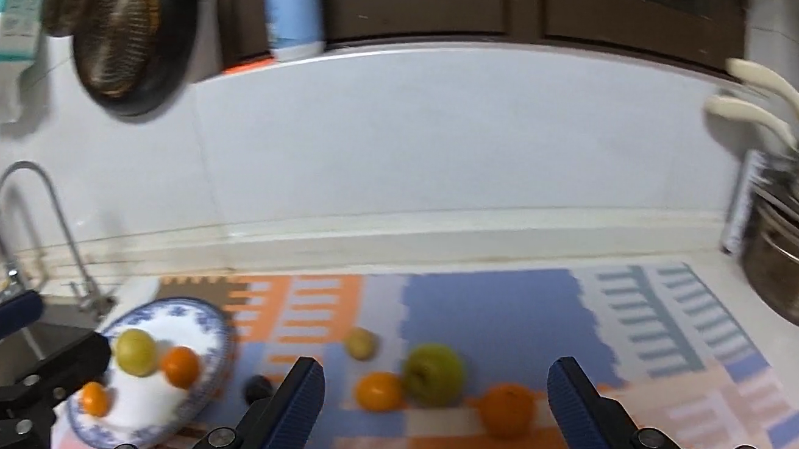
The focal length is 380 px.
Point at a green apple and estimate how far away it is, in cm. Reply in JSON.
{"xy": [431, 368], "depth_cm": 25.7}
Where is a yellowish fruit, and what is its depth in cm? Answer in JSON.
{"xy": [133, 350], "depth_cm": 26.3}
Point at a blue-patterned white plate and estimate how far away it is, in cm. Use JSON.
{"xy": [150, 410], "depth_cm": 24.5}
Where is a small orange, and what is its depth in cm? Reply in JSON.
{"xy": [181, 363], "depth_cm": 26.6}
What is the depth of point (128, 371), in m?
0.260
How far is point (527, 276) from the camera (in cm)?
41.6
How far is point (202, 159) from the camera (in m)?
0.379
